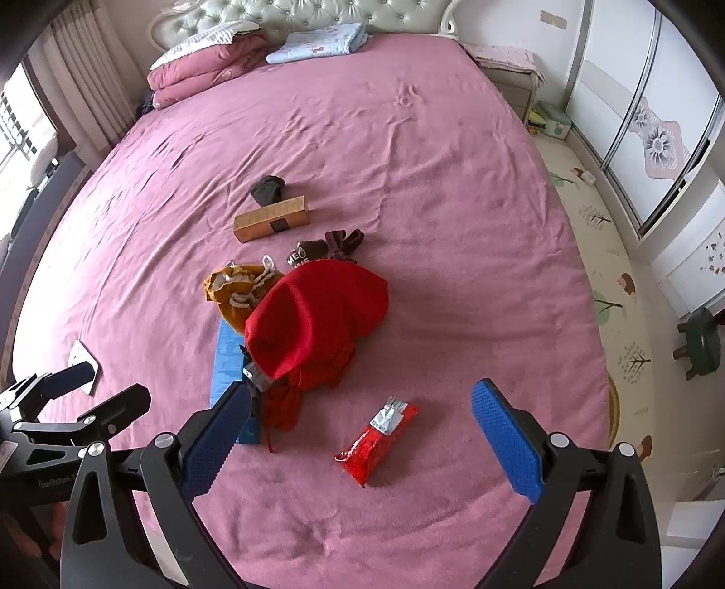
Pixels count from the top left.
Report the depth value at the spot at <402, 537>.
22.8 centimetres
Which of the spot at <146, 170> or the spot at <432, 504> is the shorter distance from the camera?
the spot at <432, 504>
Find the distance between the spot at <500, 90> and the camera.
107.2 centimetres
Would the spot at <505, 142> be farther from the viewpoint than the spot at <273, 367>?
yes
Measure the straight-line distance from the spot at <500, 90> to the spot at <273, 367>.
174.2 centimetres
Quick one: depth of the spot at <441, 516>?
23.5 centimetres
